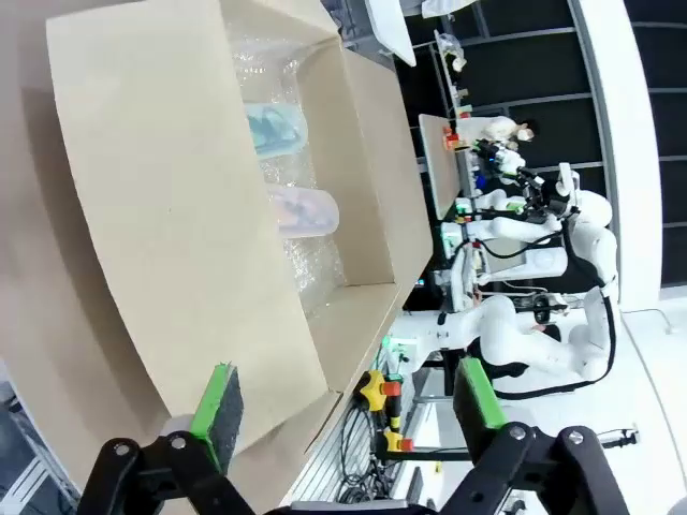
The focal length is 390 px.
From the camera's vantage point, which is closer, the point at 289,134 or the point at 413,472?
the point at 289,134

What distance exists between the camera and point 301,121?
0.457 metres

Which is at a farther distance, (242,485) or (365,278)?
(365,278)

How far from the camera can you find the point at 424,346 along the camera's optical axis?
3.832ft

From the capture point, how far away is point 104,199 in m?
0.187

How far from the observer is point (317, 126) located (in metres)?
0.475

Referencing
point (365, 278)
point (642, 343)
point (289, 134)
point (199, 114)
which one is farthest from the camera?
point (642, 343)

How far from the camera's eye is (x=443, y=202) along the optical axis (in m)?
2.368

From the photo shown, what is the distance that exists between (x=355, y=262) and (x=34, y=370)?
1.377 feet

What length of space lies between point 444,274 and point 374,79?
5.622ft

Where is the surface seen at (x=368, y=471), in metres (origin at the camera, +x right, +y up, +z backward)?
(0.070, -0.562, -0.949)

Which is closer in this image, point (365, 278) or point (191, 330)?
point (191, 330)

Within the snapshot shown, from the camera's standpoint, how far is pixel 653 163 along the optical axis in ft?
11.580

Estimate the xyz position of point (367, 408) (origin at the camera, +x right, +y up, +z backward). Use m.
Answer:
(0.063, -0.365, -0.935)

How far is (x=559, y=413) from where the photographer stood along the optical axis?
3009 millimetres

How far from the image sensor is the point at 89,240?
241 millimetres

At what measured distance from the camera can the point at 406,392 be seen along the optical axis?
4.474ft

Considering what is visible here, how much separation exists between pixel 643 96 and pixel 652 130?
16.77 inches

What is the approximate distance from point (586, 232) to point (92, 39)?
1036 millimetres

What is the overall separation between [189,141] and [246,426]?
199 millimetres

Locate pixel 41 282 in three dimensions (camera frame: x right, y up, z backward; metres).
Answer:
(-0.199, -0.013, -0.203)

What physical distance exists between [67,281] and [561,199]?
3.270 ft

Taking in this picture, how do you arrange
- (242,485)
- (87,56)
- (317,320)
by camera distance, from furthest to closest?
(317,320), (242,485), (87,56)
